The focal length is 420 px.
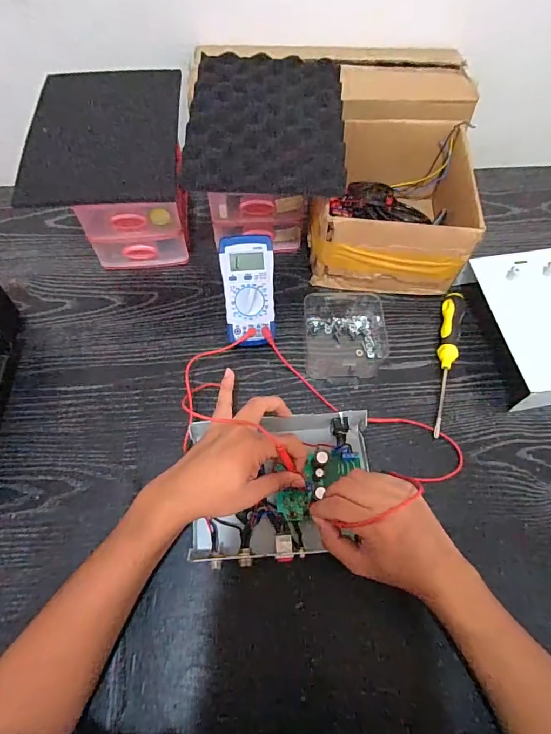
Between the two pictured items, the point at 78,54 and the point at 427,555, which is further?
the point at 78,54

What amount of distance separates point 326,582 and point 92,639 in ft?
0.792

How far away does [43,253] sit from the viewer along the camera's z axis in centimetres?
63.8

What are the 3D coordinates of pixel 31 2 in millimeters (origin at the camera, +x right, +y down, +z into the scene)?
(-620, -924, 1056)

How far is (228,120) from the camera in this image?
514 mm

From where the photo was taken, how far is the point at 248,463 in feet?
1.308

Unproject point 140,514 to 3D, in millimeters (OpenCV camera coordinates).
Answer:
(-124, 135, 382)

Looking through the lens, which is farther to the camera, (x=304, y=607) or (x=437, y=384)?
(x=437, y=384)

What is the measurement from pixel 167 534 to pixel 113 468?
158 millimetres

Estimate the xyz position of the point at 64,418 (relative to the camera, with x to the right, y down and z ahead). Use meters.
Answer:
(-0.262, 0.063, 0.516)

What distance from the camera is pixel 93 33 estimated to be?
114.8 cm

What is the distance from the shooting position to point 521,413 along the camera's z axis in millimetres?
537

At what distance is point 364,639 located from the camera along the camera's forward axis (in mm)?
439

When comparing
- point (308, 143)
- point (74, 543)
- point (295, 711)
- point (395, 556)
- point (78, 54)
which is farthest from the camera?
point (78, 54)

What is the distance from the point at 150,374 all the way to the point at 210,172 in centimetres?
26.5

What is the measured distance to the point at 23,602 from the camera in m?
0.435

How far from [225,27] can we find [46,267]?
3.425 feet

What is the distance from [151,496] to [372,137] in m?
0.606

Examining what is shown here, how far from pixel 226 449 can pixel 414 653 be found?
28.3cm

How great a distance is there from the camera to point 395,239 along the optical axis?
0.520 m

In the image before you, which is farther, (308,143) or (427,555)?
(308,143)

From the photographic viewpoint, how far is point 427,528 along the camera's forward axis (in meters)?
0.376

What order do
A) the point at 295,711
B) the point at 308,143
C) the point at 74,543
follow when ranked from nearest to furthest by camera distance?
the point at 295,711 < the point at 74,543 < the point at 308,143
